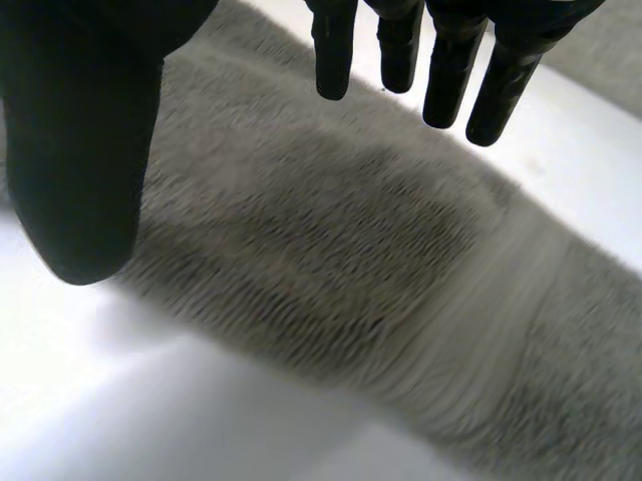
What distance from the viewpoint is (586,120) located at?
1.566 ft

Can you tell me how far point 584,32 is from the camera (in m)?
0.52

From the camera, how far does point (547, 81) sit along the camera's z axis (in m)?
0.53

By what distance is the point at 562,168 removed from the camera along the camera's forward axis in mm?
401

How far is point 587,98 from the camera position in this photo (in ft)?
1.70

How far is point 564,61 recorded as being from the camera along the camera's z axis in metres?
0.55

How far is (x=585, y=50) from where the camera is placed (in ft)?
1.73

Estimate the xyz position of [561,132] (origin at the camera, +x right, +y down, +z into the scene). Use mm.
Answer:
(278, -120, 447)

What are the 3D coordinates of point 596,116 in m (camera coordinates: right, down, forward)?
(0.349, -0.151, 0.490)

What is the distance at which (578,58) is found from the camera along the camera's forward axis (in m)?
0.54

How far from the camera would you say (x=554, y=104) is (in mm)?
488
